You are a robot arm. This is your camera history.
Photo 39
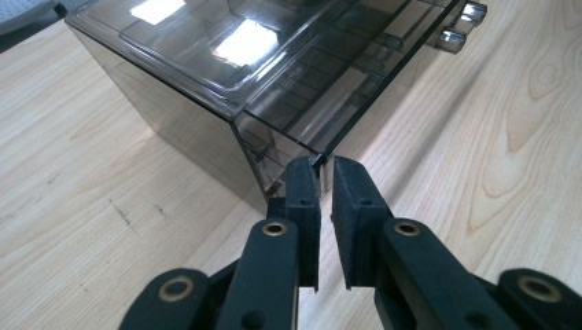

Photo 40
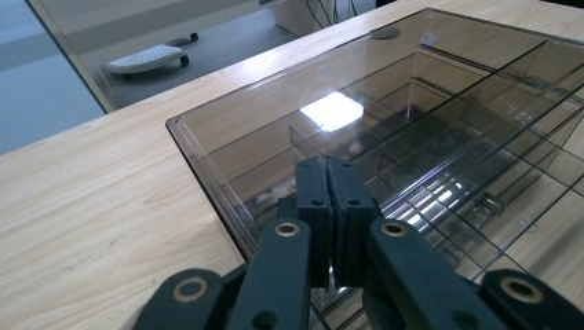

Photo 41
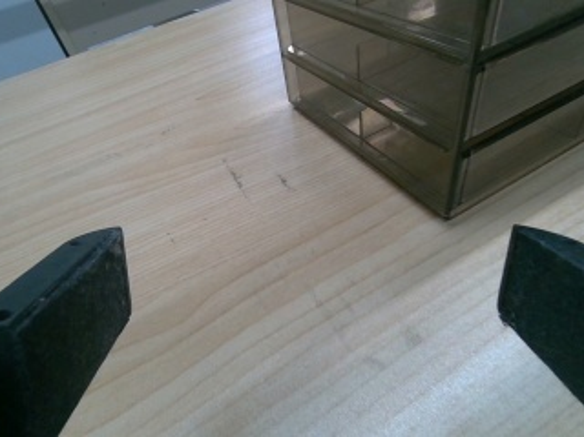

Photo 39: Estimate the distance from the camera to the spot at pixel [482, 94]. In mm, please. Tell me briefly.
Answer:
Its depth is about 235 millimetres.
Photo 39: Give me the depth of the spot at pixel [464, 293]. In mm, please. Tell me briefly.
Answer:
Looks like 50 millimetres.
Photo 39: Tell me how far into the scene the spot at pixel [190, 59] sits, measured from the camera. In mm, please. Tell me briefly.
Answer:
Depth: 126 millimetres.
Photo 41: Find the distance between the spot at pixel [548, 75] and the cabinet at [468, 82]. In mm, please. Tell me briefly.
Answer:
roughly 44 millimetres
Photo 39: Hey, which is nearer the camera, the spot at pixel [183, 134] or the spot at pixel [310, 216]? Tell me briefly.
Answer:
The spot at pixel [310, 216] is nearer.
